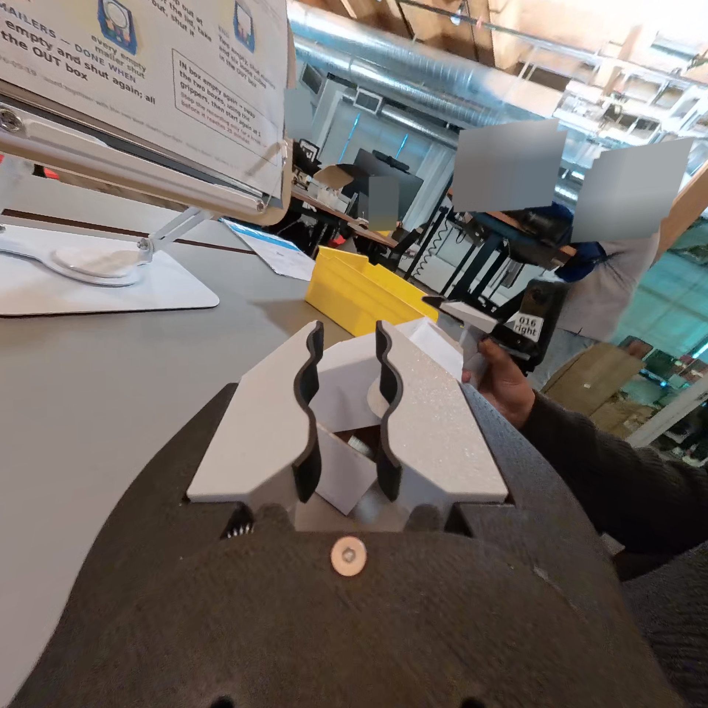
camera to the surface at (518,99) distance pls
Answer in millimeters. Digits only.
3784
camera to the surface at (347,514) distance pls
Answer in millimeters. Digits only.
227
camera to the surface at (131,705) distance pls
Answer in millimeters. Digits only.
36
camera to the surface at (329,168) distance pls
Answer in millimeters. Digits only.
2471
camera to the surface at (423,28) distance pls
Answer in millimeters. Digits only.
4181
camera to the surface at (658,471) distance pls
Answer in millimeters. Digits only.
335
